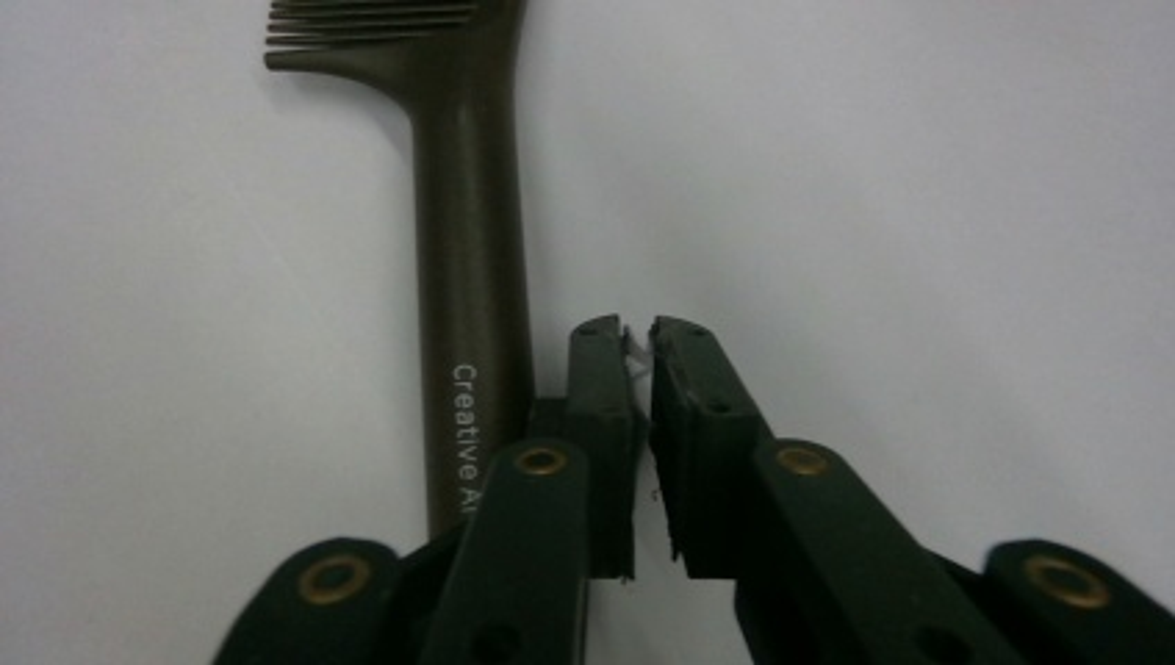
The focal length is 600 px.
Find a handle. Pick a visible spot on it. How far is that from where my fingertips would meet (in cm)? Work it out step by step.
Where the fingertips would meet: pixel (634, 366), depth ≈ 11.2 cm
Handle: pixel (472, 261), depth ≈ 9.9 cm
Ahead = object depth - fingertip depth = 9.9 - 11.2 = -1.3 cm
Right of the fingertips ≈ -2.8 cm
Down from the fingertips ≈ -1.8 cm
Straight-line distance = √(ahead² + right² + down²) = √((-1.3)² + (-2.8)² + (-1.8)²) = 3.6 cm
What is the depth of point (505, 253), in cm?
10.2
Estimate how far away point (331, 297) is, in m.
0.11
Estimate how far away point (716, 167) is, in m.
0.13
